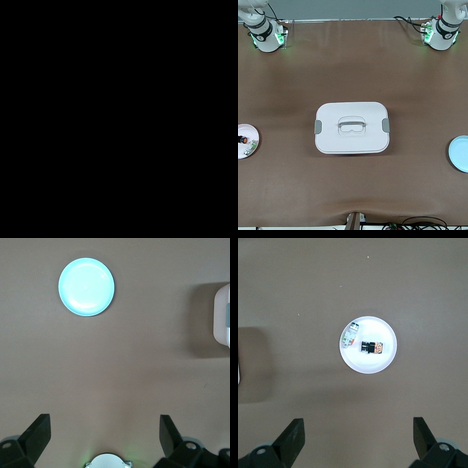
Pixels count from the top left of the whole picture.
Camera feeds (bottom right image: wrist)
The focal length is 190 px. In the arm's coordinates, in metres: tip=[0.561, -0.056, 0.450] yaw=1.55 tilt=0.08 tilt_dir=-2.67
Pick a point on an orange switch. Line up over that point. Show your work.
Orange switch: pixel (372, 347)
Spot straight below the gripper: (371, 364)
Offset right in the picture ≈ 0.005 m
Offset up in the picture ≈ 0.058 m
Picture right, in the arm's axes = (cos(yaw), sin(yaw)) = (cos(1.55), sin(1.55)) = (0.021, 1.000)
Picture up, in the arm's axes = (-sin(yaw), cos(yaw)) = (-1.000, 0.021)
Move = offset right * picture right + offset up * picture up = 0.005 * (0.021, 1.000) + 0.058 * (-1.000, 0.021) = (-0.058, 0.006) m
Goal = tip + move = (0.561, -0.056) + (-0.058, 0.006) = (0.503, -0.050) m
Distance to move = sqrt((-0.058)^2 + 0.006^2) = 0.058 m
Lined up before moving (within 0.02 m)? 0.058 >= 0.02, so no
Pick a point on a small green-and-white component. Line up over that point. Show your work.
Small green-and-white component: pixel (349, 337)
Spot straight below the gripper: (371, 364)
Offset right in the picture ≈ -0.066 m
Offset up in the picture ≈ 0.091 m
Picture right, in the arm's axes = (cos(yaw), sin(yaw)) = (cos(1.55), sin(1.55)) = (0.021, 1.000)
Picture up, in the arm's axes = (-sin(yaw), cos(yaw)) = (-1.000, 0.021)
Move = offset right * picture right + offset up * picture up = -0.066 * (0.021, 1.000) + 0.091 * (-1.000, 0.021) = (-0.092, -0.064) m
Goal = tip + move = (0.561, -0.056) + (-0.092, -0.064) = (0.469, -0.120) m
Distance to move = sqrt((-0.092)^2 + (-0.064)^2) = 0.112 m
Lined up before moving (within 0.02 m)? 0.112 >= 0.02, so no
